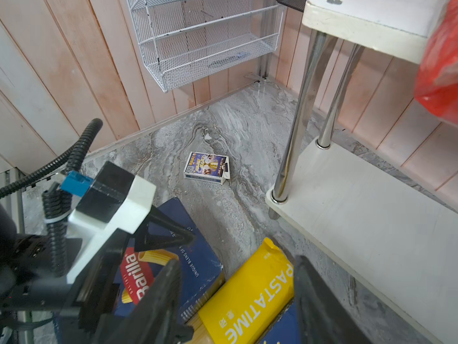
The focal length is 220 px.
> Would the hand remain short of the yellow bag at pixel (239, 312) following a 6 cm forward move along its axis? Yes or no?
yes
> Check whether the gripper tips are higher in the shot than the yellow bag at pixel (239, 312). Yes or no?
Yes.
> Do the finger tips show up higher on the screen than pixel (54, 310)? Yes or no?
Yes.
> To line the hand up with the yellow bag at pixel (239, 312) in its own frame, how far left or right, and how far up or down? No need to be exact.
Move the gripper 1 cm to the right and 24 cm down.
